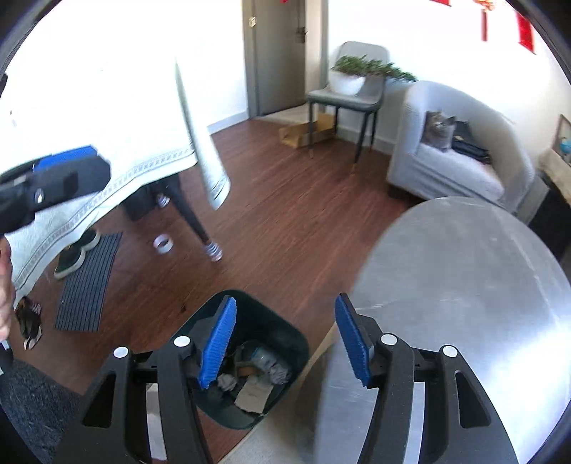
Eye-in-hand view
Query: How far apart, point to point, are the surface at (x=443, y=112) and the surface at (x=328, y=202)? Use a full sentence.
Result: The real-world distance between the surface at (x=443, y=112) and the surface at (x=328, y=202) is approximately 0.920 m.
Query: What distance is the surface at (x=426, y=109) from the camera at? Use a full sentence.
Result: The photo places the surface at (x=426, y=109) at a depth of 0.699 m.
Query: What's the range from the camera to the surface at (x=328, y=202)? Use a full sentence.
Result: In this image, the depth of the surface at (x=328, y=202) is roughly 1.036 m.
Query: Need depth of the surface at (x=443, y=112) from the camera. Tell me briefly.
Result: The surface at (x=443, y=112) is at a depth of 0.849 m.
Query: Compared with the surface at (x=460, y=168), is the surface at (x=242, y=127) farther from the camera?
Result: yes
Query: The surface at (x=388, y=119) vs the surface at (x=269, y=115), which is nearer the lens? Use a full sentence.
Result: Of the surface at (x=388, y=119) and the surface at (x=269, y=115), the lower depth value goes to the surface at (x=388, y=119).
